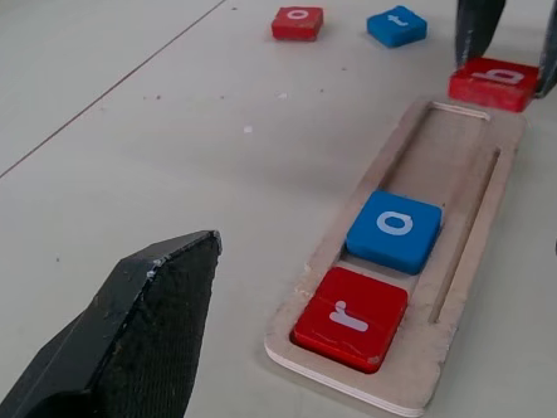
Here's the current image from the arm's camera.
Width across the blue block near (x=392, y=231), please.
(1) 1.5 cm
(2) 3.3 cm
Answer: (2)
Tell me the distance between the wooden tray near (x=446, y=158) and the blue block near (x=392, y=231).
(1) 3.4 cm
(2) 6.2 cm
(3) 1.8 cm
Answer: (2)
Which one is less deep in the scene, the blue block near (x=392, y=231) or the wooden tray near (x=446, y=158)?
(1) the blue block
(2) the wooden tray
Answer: (1)
